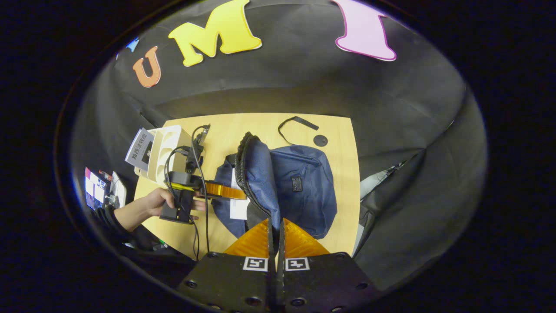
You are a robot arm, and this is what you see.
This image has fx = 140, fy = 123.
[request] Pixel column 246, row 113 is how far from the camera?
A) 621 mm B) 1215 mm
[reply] A
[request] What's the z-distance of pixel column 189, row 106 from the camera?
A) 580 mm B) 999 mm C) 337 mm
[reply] A
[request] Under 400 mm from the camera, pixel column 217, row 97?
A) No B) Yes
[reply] A
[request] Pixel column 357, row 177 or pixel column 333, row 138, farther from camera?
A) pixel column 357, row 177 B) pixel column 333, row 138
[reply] B
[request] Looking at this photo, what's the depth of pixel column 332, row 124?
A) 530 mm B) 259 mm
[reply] A
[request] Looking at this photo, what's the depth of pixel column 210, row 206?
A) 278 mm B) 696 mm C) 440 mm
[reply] C
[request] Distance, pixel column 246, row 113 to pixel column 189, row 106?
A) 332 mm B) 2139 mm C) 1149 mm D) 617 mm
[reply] A
